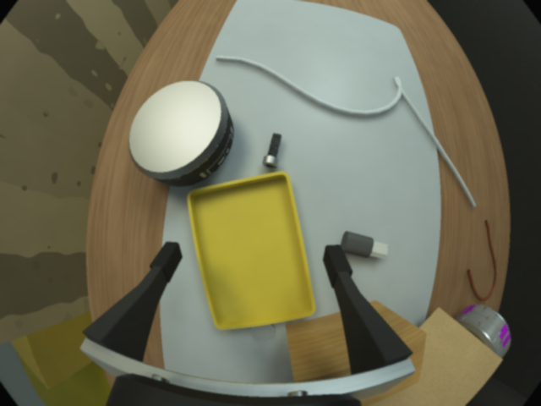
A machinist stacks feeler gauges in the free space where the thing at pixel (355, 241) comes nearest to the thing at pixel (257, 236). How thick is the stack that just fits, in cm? 3
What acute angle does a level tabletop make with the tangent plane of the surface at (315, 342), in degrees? 90
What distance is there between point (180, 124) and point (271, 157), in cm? 7
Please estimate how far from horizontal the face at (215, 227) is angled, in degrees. 0
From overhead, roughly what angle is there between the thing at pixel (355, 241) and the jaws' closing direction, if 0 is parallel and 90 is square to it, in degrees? 15
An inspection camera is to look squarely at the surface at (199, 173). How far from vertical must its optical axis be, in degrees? 90
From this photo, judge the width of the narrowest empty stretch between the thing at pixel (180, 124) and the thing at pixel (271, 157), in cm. 3
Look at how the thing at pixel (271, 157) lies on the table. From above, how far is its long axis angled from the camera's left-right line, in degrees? 77
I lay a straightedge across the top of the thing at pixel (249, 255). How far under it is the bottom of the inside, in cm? 1
